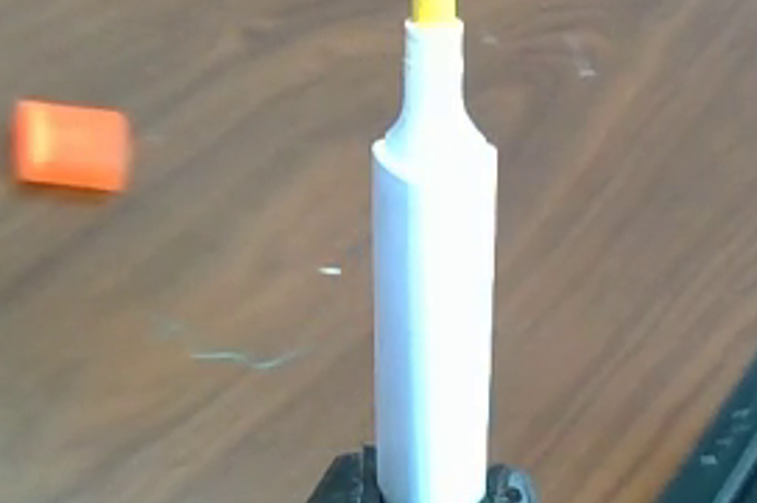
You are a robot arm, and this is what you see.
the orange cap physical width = 0.03 m.
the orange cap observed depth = 0.34 m.
